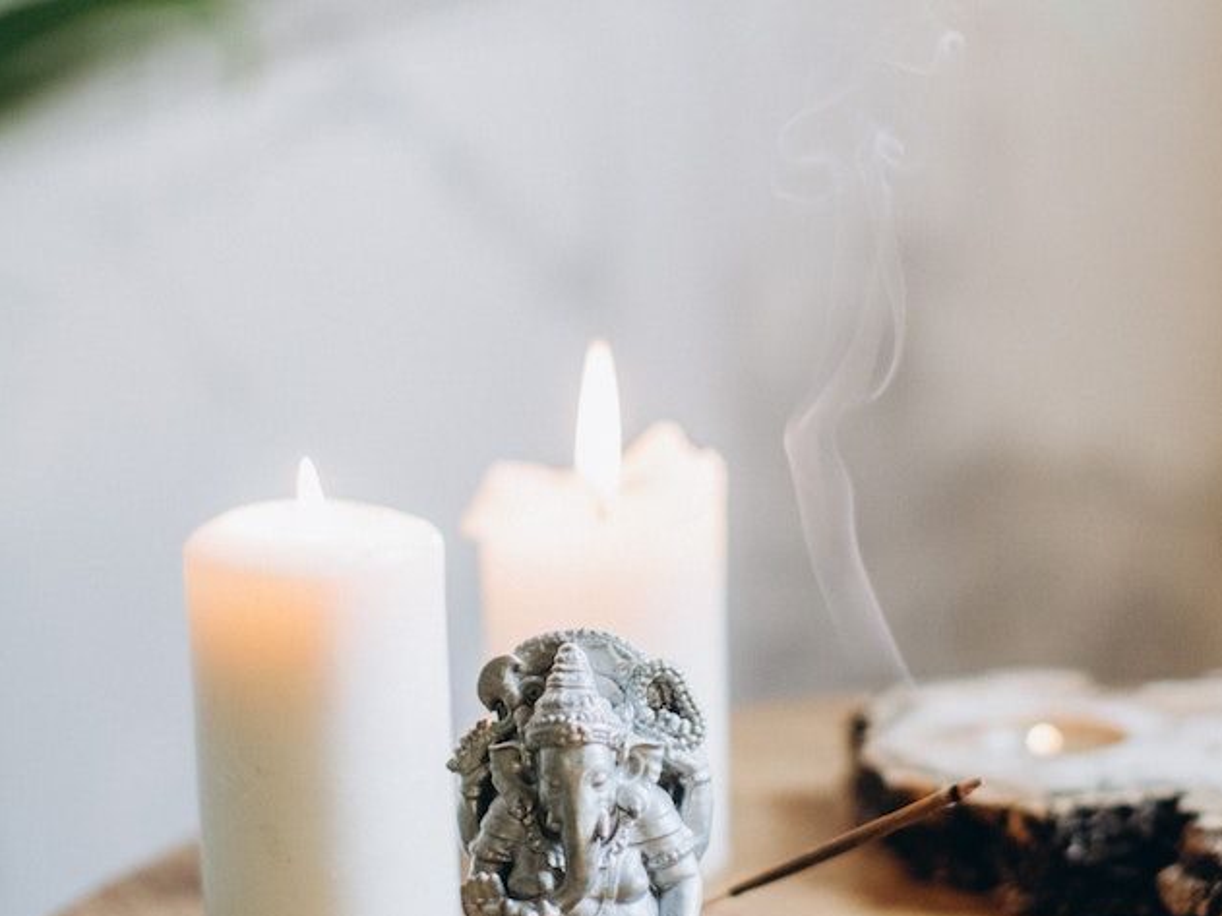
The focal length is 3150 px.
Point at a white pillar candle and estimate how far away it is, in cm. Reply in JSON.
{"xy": [324, 762], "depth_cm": 70.0}
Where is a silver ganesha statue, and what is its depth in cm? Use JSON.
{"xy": [583, 858], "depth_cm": 65.7}
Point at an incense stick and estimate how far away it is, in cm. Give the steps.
Pixel: (856, 837)
Opposite edges: (721, 895), (978, 783)
Size in pixels = √((978 - 721)² + (895 - 783)²) = 280 px
Actual size ≈ 6.4 cm
Distance = focal length × actual size / size in pixels = 3150 × 6.4 / 280 = 72.0 cm
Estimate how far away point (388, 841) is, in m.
0.711
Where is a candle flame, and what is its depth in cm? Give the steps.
Pixel: (599, 423)
Opposite edges: (597, 339), (603, 498)
Size in pixels = √((603 - 597)² + (498 - 339)²) = 159 px
Actual size ≈ 3.9 cm
Distance = focal length × actual size / size in pixels = 3150 × 3.9 / 159 = 77.3 cm
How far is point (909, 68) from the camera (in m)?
1.003
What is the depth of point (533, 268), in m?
0.989
